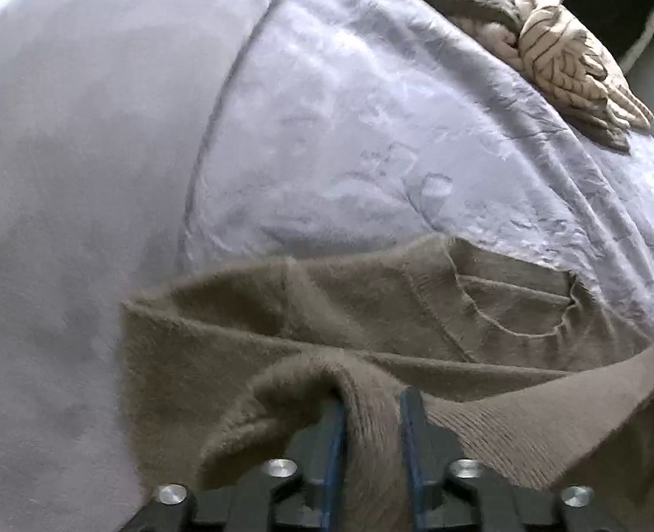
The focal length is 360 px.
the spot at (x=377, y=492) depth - 9 centimeters
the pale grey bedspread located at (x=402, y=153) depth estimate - 26 centimeters
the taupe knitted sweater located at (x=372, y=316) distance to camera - 19 centimeters
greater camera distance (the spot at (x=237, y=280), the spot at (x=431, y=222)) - The spot at (x=431, y=222)
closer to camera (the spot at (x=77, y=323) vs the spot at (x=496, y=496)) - The spot at (x=496, y=496)
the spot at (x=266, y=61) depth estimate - 27 centimeters
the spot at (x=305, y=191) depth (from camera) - 23 centimeters
